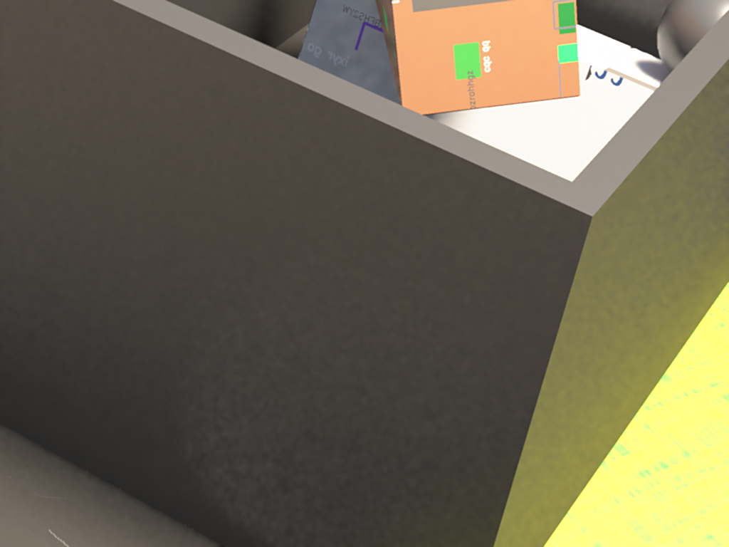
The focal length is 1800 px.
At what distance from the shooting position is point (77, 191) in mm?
661

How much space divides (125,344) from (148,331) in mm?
15

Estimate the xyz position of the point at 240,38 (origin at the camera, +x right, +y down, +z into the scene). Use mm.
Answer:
(-41, -78, 601)

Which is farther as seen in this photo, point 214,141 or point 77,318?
point 77,318

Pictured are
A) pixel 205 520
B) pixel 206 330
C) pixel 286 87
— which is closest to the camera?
pixel 286 87

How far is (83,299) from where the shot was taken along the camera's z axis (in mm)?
688

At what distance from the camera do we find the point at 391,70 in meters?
0.92

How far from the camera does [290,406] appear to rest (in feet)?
2.17

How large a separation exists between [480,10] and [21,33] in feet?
0.62

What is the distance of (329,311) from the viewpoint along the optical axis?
0.63 metres

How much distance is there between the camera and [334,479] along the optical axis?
0.67m

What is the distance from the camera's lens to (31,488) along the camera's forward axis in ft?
2.39

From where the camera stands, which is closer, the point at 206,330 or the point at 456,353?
the point at 456,353

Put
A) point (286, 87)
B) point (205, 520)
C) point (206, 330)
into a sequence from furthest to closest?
point (205, 520), point (206, 330), point (286, 87)

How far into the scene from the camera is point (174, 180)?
0.63m

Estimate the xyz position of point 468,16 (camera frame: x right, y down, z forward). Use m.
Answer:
(0.041, -0.103, 0.719)

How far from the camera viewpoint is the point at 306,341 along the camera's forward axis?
0.64 m

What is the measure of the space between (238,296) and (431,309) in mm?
80

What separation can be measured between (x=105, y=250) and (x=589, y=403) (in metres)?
0.19

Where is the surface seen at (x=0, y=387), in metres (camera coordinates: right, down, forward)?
(-0.150, 0.047, 0.740)

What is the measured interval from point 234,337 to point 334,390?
0.04 meters

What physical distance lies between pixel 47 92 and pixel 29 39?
2.0 centimetres
